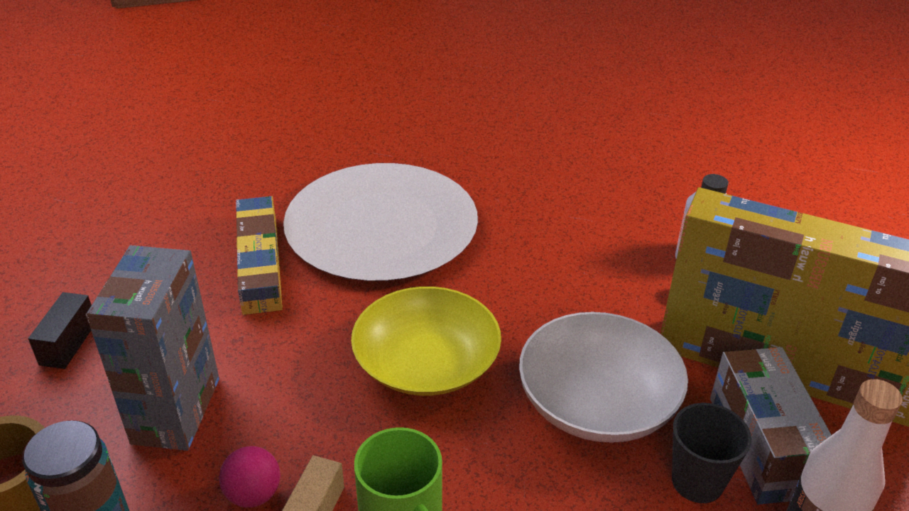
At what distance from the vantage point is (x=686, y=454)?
33.14 inches

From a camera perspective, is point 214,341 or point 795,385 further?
point 214,341

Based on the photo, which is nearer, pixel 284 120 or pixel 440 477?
pixel 440 477

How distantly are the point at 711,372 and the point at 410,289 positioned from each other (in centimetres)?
35.2

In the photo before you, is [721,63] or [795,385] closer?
[795,385]

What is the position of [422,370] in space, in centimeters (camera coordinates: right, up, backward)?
(-3.5, -12.7, -101.0)

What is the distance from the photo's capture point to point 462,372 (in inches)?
39.64

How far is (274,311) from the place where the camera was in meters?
1.086

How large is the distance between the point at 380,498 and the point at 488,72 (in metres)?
0.951

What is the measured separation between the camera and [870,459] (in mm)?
710

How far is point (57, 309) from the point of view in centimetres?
102.4

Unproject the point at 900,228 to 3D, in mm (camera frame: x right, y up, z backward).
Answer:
(598, 36, -1224)

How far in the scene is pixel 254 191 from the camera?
1276 mm

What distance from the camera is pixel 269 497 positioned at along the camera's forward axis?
2.819 feet

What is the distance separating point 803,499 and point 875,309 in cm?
23.5

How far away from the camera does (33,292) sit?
1108mm

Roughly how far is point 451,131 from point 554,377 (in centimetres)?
52.9
